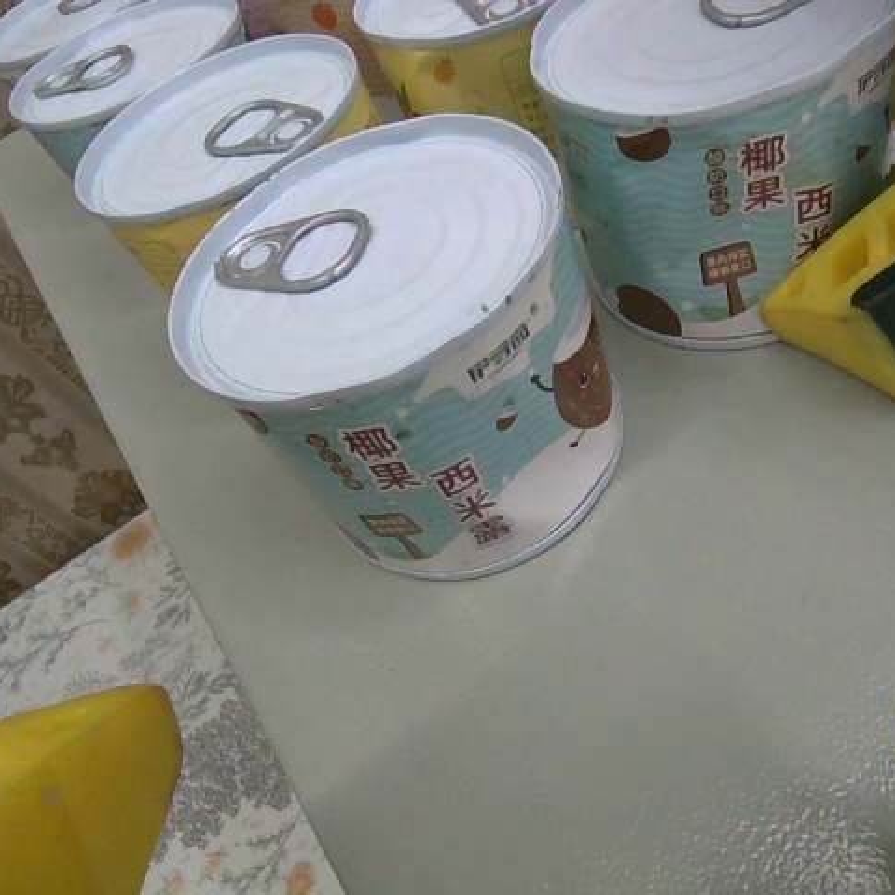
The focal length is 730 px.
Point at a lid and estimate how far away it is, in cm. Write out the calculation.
Pixel: (416, 222)
Endpoints: (189, 372), (545, 151)
Apparent size = √((545 - 189)² + (372 - 151)²) = 419 px
Actual size ≈ 7.3 cm
Depth = focal length × actual size / apparent size = 730 × 7.3 / 419 = 12.7 cm
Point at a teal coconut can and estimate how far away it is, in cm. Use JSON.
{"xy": [388, 312], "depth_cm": 11.8}
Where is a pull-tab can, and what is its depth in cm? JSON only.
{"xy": [450, 55], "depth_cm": 17.4}
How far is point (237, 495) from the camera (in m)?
0.186
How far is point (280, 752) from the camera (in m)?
0.142
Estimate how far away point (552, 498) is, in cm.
14.6
